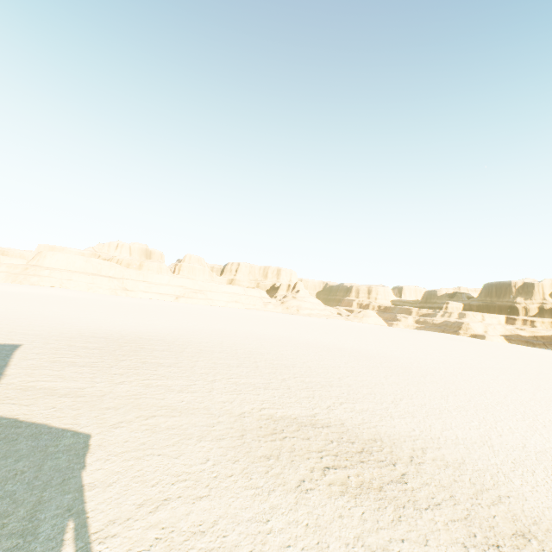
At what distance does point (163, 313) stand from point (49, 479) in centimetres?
4080

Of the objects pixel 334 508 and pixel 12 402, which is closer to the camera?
pixel 334 508

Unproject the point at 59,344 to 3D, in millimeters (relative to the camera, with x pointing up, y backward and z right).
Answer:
(-3917, -15766, -12391)

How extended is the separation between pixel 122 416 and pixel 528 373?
1376 inches

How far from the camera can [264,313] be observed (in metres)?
79.0

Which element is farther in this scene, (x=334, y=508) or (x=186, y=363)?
(x=186, y=363)

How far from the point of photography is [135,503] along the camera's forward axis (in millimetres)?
4961

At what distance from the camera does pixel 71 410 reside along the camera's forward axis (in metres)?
8.15

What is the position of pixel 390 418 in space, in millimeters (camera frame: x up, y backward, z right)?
(-5475, -10586, 4383)

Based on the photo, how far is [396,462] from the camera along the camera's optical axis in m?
7.44

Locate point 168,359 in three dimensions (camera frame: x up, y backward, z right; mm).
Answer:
(-4672, -15492, -6027)

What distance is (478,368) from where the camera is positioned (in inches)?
1032

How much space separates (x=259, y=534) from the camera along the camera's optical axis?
462 cm

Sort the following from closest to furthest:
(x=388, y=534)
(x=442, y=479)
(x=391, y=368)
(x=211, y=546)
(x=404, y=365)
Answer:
(x=211, y=546), (x=388, y=534), (x=442, y=479), (x=391, y=368), (x=404, y=365)

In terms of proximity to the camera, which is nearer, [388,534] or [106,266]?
[388,534]

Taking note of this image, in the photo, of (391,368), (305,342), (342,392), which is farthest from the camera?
(305,342)

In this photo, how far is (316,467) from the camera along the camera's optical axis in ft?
22.1

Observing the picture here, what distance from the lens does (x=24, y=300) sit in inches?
1476

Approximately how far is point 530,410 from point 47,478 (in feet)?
64.2

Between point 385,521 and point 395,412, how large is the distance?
6751mm

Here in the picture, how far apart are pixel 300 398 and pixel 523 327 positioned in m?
96.2

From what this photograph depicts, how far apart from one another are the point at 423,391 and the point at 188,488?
14.2 m

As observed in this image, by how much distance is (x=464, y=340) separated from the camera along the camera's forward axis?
68188mm
